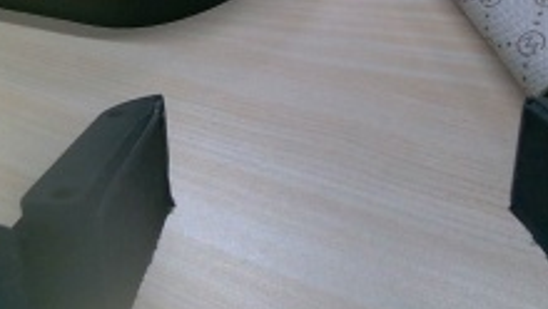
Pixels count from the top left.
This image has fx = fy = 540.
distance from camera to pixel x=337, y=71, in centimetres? 20.4
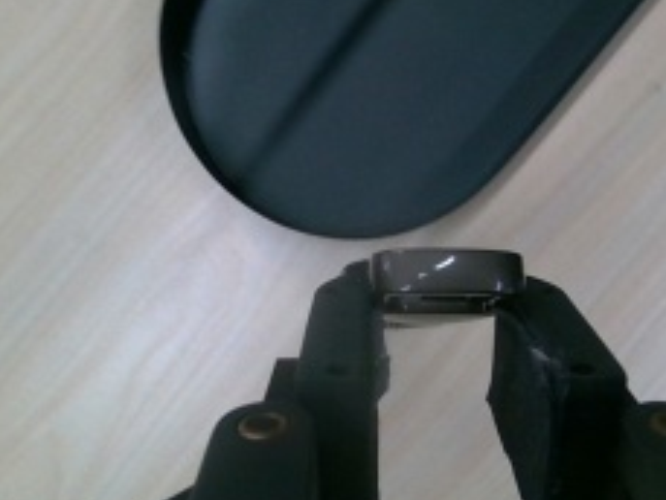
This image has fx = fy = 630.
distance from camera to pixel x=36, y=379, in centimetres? 28.9
